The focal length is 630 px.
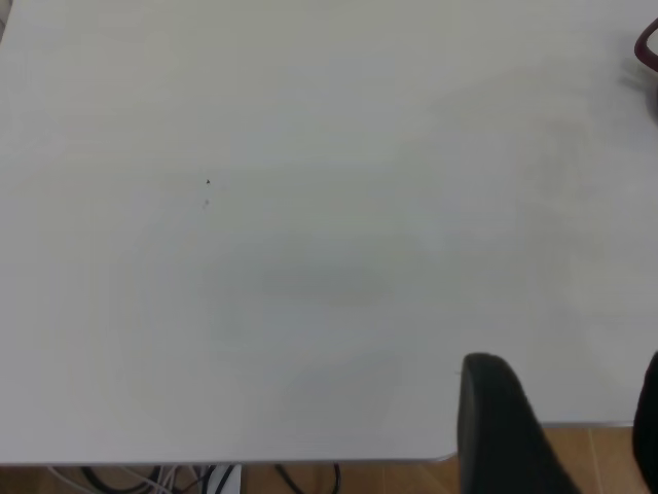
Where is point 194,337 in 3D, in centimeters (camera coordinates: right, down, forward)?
(-10.9, 6.4, 48.6)

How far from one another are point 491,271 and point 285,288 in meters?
0.167

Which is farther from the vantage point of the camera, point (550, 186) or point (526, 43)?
point (526, 43)

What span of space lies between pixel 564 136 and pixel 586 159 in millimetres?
29

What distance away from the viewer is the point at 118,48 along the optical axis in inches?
24.23

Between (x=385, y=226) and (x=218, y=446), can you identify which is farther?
(x=385, y=226)

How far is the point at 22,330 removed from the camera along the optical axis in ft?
1.609

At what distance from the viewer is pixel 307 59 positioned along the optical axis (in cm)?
60.8

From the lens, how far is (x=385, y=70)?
601 millimetres

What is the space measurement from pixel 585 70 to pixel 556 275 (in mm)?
219

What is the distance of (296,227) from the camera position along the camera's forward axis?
0.528 m

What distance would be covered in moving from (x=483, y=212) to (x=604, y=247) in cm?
9.9

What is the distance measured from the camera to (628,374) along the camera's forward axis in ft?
1.546

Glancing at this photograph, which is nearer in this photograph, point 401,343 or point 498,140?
point 401,343

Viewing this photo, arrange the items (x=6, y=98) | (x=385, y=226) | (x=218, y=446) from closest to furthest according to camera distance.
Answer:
(x=218, y=446)
(x=385, y=226)
(x=6, y=98)

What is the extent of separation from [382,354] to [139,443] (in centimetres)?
18.7

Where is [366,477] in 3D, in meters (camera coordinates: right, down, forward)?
(0.056, 0.412, 1.172)

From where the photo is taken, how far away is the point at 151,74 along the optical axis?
0.601 metres

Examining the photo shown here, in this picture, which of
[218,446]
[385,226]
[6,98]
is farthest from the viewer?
[6,98]

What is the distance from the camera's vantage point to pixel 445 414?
1.507 ft

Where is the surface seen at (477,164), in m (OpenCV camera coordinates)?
(0.124, -0.079, 0.554)

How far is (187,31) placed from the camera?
62.4cm

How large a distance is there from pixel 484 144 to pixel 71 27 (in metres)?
0.418
